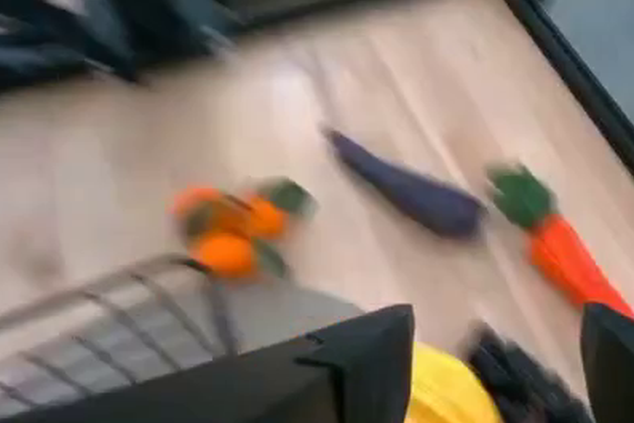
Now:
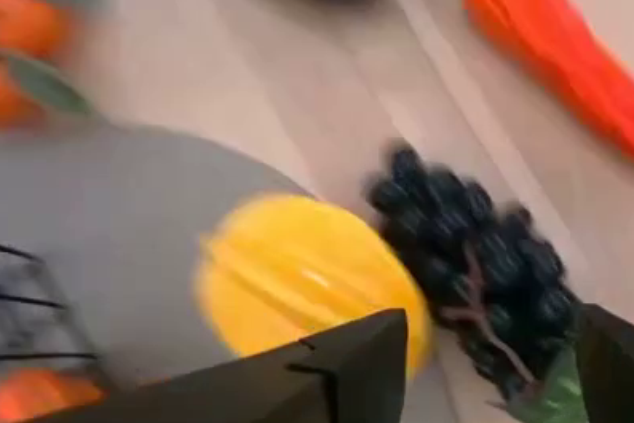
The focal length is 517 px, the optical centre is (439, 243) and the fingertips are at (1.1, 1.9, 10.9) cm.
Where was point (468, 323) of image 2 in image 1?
out of view
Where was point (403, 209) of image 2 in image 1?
[487, 363]
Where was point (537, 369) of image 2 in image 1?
out of view
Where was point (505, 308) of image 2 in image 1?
out of view
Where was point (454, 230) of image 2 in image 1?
[521, 379]
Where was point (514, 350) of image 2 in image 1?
out of view
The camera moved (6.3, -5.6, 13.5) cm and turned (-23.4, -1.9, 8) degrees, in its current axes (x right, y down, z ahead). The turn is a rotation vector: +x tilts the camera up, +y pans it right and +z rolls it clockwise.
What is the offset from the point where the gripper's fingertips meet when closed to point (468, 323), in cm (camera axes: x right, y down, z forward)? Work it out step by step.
Same point in image 1: out of view, so can't triangulate
Depth by eye ≈ 20.4 cm
Right of the camera = (x - centre x) × depth / focal length = (468 - 439) × 20.4 / 517 = 1.1 cm
Down from the camera = (y - centre y) × depth / focal length = (323 - 243) × 20.4 / 517 = 3.2 cm
From the fingertips = (right, down, depth) - fingertips = (1.1, 3.2, 20.4) - (1.1, 1.9, 10.9) = (0.0, 1.3, 9.5) cm
Between the fingers? no
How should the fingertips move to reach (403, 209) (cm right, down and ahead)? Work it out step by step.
Same point in image 1: (487, 363)
Lens distortion: small
Without the rotation = (487, 363) rotated by (23.4, 1.9, -8) degrees = (505, 140)
Disparity in x = 505 - 403 = 102 px
Pixels from centre = 505 - 439 = 66 px
Depth = (focal length × move right - pixels from centre × move ahead) / disparity = (517 × 6.3 - 66 × 13.5) / 102 = (3257.1 - 891) / 102 = 2366.1 / 102 = 23.2 cm
Right of the camera = (x - centre x) × depth / focal length = (403 - 439) × 23.2 / 517 = -1.6 cm
Down from the camera = (y - centre y) × depth / focal length = (209 - 243) × 23.2 / 517 = -1.5 cm
From the fingertips = (right, down, depth) - fingertips = (-1.6, -1.5, 23.2) - (1.1, 1.9, 10.9) = (-2.7, -3.4, 12.3) cm
Between the fingers? no
